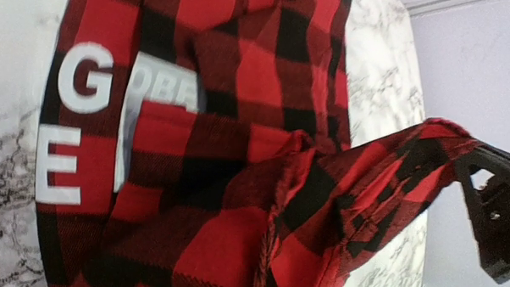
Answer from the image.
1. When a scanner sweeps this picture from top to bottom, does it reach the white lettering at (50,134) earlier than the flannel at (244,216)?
yes
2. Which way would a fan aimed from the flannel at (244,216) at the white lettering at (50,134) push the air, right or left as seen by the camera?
left
